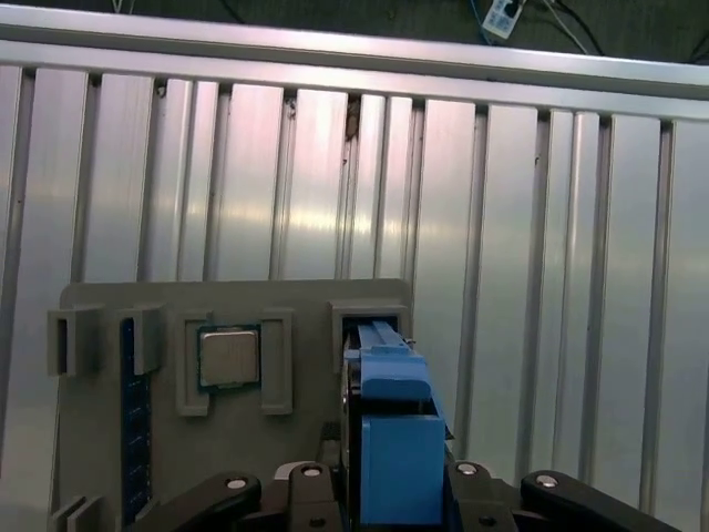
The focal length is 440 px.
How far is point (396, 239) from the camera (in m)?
0.270
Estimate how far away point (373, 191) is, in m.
0.271
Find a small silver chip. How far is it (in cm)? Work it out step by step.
Location: (227, 349)
Endpoints: (227, 330), (229, 386)
Span in pixels = sqrt((229 - 227)**2 + (386 - 330)**2) = 56 px
True span ~ 3.2 cm
Distance from the camera = focal length * true span / span in pixels = 440 * 3.2 / 56 = 25.1 cm
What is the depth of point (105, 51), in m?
0.267
